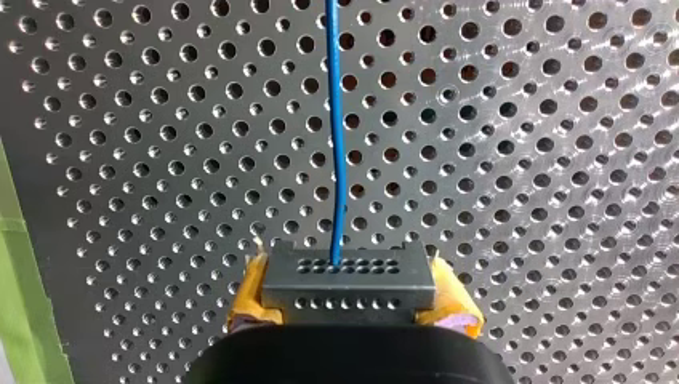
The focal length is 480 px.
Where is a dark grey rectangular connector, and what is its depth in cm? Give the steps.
Position in the image: (373, 290)
Edges: (265, 282), (433, 282)
Span in the image = 433 − 265 = 168 px
True span ≈ 4.0 cm
Distance = focal length × true span ÷ span in the image = 480 × 4.0 ÷ 168 = 11.4 cm
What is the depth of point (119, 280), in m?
0.304
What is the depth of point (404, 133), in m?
0.257
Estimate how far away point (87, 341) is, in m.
0.324
